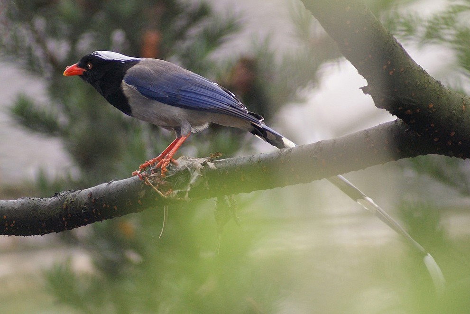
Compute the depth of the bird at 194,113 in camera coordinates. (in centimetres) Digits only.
103.1
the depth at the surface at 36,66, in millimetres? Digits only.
1455
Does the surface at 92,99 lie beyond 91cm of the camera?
yep
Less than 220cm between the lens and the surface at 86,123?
yep
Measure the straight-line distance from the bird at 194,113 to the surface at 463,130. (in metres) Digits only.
0.466
